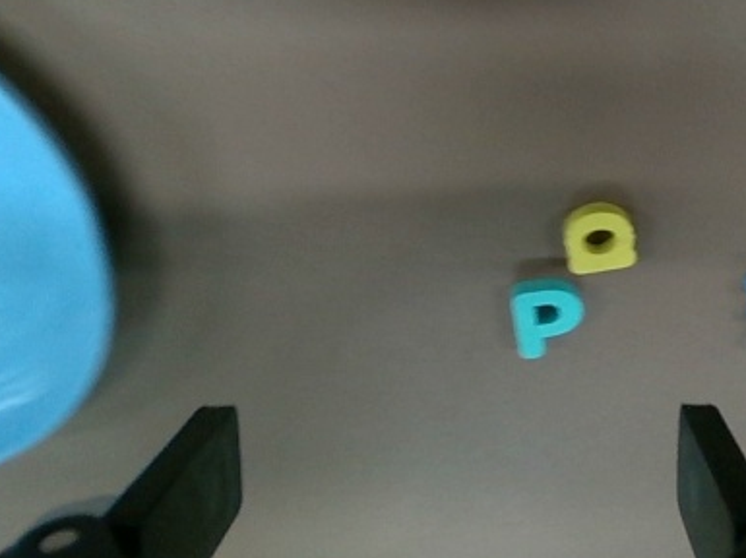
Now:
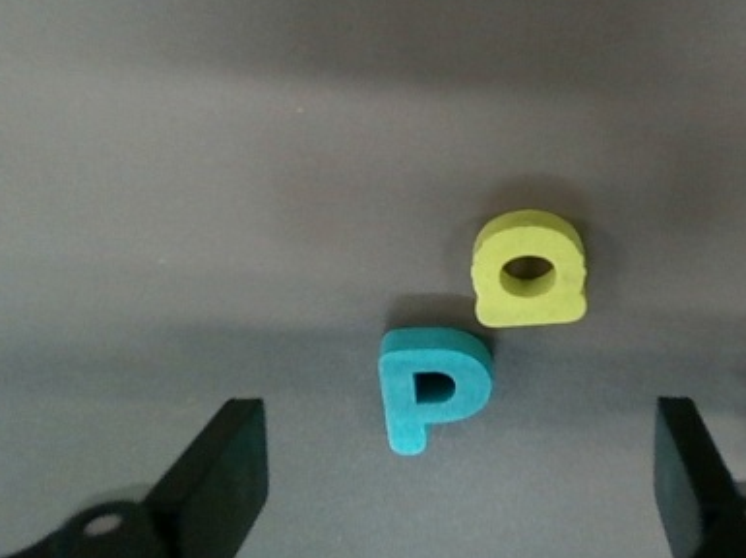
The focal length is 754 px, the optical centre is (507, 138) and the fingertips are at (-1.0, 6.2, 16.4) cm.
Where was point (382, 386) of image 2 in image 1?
[513, 316]
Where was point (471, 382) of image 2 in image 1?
[570, 308]
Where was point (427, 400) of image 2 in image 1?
[542, 323]
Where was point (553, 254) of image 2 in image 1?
[613, 227]
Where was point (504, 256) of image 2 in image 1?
[584, 231]
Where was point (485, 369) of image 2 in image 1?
[578, 299]
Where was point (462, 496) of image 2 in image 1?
[568, 385]
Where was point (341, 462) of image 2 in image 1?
[486, 368]
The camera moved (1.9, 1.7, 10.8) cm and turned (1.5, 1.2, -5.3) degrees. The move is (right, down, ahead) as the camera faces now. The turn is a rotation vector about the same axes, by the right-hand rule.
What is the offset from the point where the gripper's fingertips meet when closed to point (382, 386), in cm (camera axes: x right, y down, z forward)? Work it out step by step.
In image 1: (513, 316)
Lens distortion: small
Without the rotation = (513, 316) rotated by (-1.5, -1.2, 5.3) degrees = (480, 336)
Shift in x = 480 - 382 = 98 px
Pixels from centre = 480 - 507 = -27 px
Depth = (focal length * move right - pixels from centre * move ahead) / shift = (754 * 1.9 - (-27) * 10.8) / 98 = (1432.6 - (-291.6)) / 98 = 1724.2 / 98 = 17.6 cm
Right of the camera = (x - centre x) * depth / focal length = (382 - 507) * 17.6 / 754 = -2.9 cm
Down from the camera = (y - centre y) * depth / focal length = (386 - 138) * 17.6 / 754 = 5.8 cm
Offset = (right, down, depth) - fingertips = (-2.9, 5.8, 17.6) - (-1.0, 6.2, 16.4) = (-1.9, -0.4, 1.2) cm
Between the fingers? maybe
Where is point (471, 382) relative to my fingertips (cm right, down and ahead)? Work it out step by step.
In image 1: (570, 308)
Lens distortion: small
Without the rotation = (570, 308) rotated by (-1.5, -1.2, 5.3) degrees = (538, 333)
Shift in x = 538 - 471 = 67 px
Pixels from centre = 538 - 507 = 31 px
Depth = (focal length * move right - pixels from centre * move ahead) / shift = (754 * 1.9 - 31 * 10.8) / 67 = (1432.6 - 334.8) / 67 = 1097.8 / 67 = 16.4 cm
Right of the camera = (x - centre x) * depth / focal length = (471 - 507) * 16.4 / 754 = -0.8 cm
Down from the camera = (y - centre y) * depth / focal length = (382 - 138) * 16.4 / 754 = 5.3 cm
Offset = (right, down, depth) - fingertips = (-0.8, 5.3, 16.4) - (-1.0, 6.2, 16.4) = (0.2, -0.9, 0.0) cm
Between the fingers? yes
